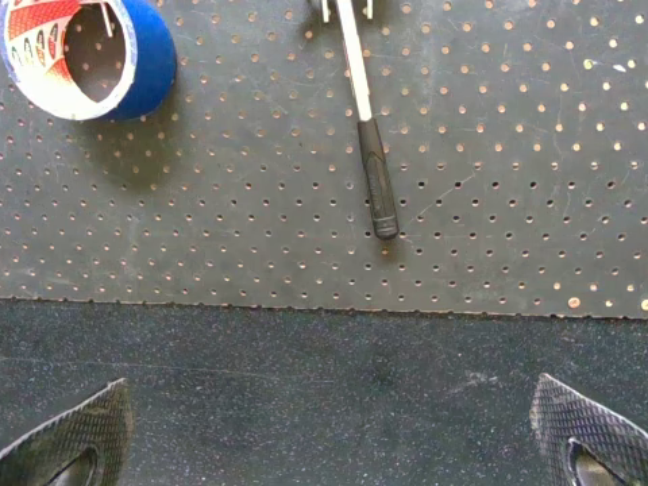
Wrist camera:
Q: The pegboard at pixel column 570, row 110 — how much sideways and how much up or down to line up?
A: You'd go 15.3 centimetres right and 1.6 centimetres up.
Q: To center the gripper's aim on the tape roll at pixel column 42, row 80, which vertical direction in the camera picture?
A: In the picture, up.
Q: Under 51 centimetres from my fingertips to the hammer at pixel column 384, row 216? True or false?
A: True.
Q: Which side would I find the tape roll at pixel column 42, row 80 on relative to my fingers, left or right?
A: My answer: left.
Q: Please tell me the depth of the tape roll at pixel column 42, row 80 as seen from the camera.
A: Roughly 29.5 centimetres from the viewpoint.
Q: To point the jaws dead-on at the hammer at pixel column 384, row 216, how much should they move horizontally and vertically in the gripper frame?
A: You'd move 3.3 centimetres right and 6.1 centimetres down.
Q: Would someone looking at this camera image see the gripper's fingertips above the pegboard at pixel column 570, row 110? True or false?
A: False.
